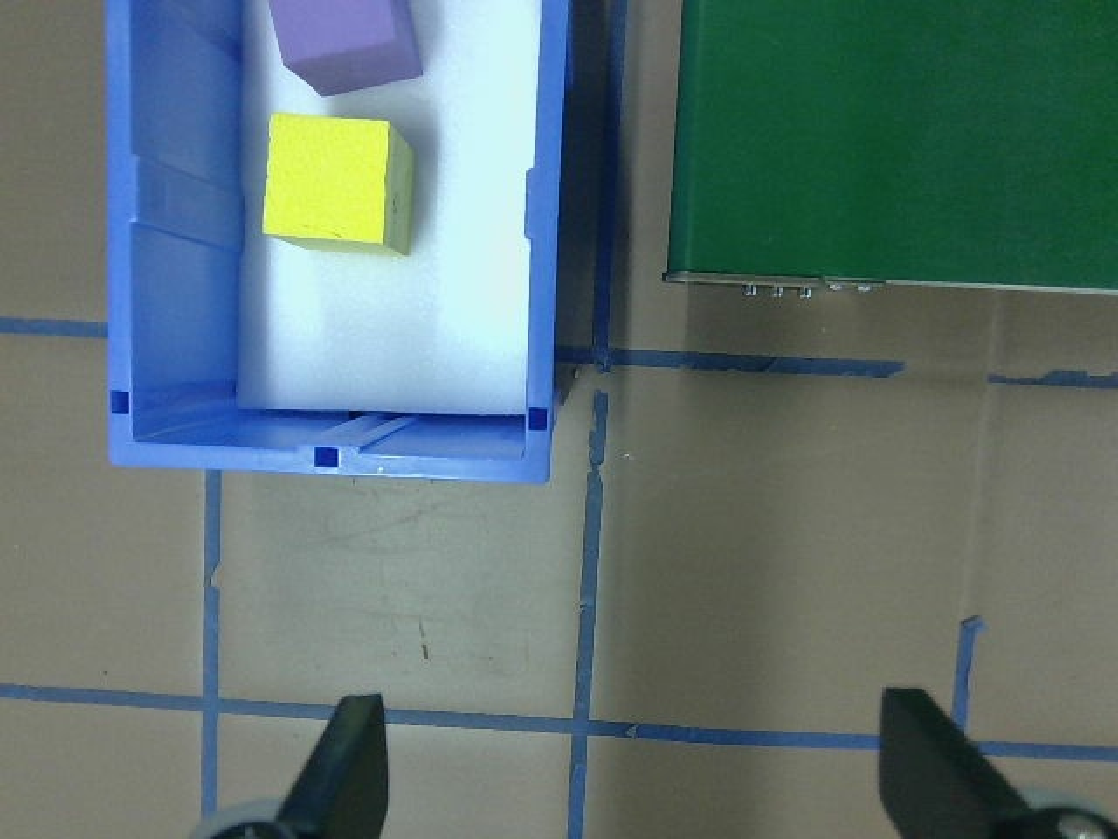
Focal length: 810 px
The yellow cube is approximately 7.5 cm in width.
